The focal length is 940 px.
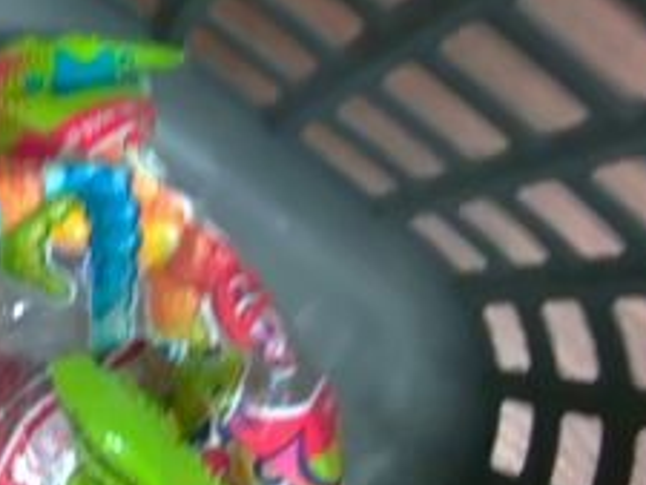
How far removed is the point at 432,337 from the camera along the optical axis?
0.27m

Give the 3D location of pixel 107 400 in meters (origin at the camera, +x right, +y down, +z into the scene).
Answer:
(-0.036, 0.027, 0.153)

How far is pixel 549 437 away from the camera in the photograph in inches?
9.34

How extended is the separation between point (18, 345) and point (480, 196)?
10.9 centimetres

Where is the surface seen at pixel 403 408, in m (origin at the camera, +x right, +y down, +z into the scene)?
(0.020, 0.046, 0.264)

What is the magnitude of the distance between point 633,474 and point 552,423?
0.03 m

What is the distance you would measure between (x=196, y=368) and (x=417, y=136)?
0.252 ft

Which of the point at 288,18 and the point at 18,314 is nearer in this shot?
the point at 18,314

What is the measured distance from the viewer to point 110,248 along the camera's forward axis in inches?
5.97

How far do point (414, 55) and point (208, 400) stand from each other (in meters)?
0.07

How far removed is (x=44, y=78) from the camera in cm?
17.6

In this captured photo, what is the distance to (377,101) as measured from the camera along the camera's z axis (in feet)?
0.67

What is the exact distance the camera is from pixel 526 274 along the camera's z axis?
0.23 metres

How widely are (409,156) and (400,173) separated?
0.038 ft

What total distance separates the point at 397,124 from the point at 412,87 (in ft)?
0.06

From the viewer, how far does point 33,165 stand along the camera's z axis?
149 millimetres

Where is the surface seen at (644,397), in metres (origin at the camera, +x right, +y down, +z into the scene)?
(0.064, 0.033, 0.212)

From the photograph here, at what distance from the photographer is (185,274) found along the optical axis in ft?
0.52

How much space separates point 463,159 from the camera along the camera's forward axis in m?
0.21
